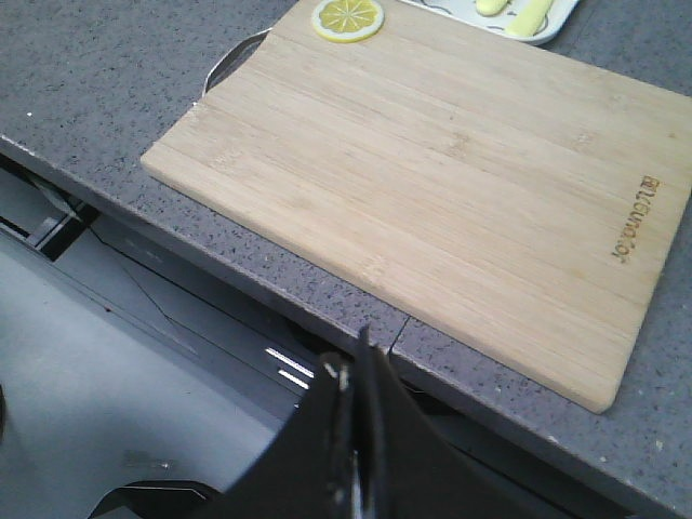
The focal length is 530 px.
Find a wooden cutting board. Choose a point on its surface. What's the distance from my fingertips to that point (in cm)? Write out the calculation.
Where the fingertips would meet: pixel (356, 393), depth ≈ 11.7 cm
Wooden cutting board: pixel (489, 181), depth ≈ 34.8 cm
Forward = object depth - fingertip depth = 34.8 - 11.7 = 23.1 cm
Right of the fingertips ≈ 9.3 cm
Down from the fingertips ≈ -7.5 cm
Distance = √(forward² + right² + down²) = √(23.1² + 9.3² + (-7.5)²) = 26.0 cm
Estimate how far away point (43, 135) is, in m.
0.41
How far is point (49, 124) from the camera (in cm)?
41.5
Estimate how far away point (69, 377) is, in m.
1.18
